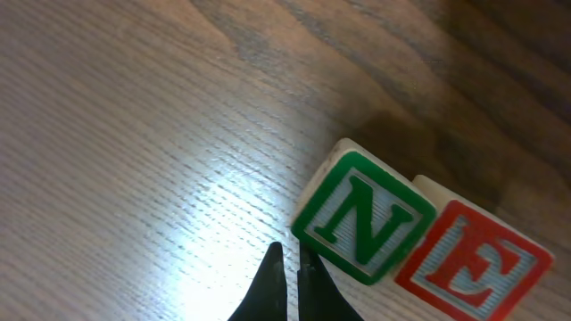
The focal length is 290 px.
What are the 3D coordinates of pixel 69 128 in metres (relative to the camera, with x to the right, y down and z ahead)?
(-0.090, -0.013, 0.121)

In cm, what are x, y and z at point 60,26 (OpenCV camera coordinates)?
(-8.9, -5.3, 11.4)

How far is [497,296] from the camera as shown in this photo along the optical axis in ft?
0.250

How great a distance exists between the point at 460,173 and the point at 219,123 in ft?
0.292

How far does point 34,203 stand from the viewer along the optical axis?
0.428 ft

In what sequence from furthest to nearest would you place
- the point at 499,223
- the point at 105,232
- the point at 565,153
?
the point at 105,232 → the point at 565,153 → the point at 499,223

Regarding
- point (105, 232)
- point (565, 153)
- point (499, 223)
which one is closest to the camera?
point (499, 223)

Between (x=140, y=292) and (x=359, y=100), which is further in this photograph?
(x=140, y=292)

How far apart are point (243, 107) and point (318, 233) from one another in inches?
2.16

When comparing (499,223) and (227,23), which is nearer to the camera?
(499,223)

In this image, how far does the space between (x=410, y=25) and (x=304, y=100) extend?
0.140 feet

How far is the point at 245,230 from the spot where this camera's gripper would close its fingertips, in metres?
0.027

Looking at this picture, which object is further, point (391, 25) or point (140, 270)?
point (140, 270)

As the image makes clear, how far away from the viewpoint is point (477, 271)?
0.248ft

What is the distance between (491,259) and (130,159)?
0.421 feet

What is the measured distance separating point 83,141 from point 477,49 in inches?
6.03

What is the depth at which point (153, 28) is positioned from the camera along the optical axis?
109 mm

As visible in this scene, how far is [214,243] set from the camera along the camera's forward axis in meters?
0.120

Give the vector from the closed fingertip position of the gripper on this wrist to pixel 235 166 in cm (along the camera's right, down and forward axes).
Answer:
(-1.8, -3.2, 1.8)

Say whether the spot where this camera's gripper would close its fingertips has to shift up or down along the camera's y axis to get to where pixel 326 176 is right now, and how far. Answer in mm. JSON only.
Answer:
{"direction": "up", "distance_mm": 30}

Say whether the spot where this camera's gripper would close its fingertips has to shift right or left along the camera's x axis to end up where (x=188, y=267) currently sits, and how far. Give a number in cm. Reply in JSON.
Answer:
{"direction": "left", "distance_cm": 4.0}

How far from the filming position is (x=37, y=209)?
5.14 inches

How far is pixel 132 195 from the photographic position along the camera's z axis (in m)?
0.122

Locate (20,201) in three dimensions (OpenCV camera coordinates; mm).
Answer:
(-120, 20, 131)

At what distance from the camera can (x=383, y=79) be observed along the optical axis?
100 millimetres

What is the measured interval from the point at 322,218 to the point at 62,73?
120 millimetres

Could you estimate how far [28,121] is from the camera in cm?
12.4
